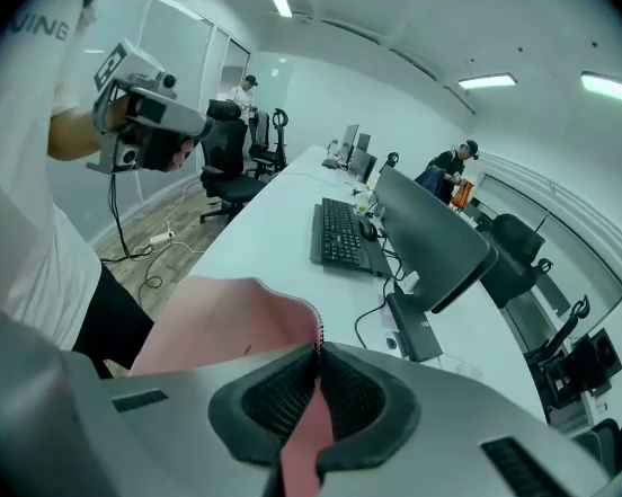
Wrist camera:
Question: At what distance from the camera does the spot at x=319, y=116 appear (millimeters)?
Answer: 3171 millimeters

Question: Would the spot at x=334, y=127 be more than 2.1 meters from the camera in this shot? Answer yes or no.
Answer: yes

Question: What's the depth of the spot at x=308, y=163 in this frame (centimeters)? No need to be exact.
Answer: 145 centimeters

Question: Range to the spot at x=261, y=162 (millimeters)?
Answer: 1593 millimeters

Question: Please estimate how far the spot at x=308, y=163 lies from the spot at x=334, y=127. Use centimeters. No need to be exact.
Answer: 267 centimeters

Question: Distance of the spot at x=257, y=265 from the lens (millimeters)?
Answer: 404 millimeters

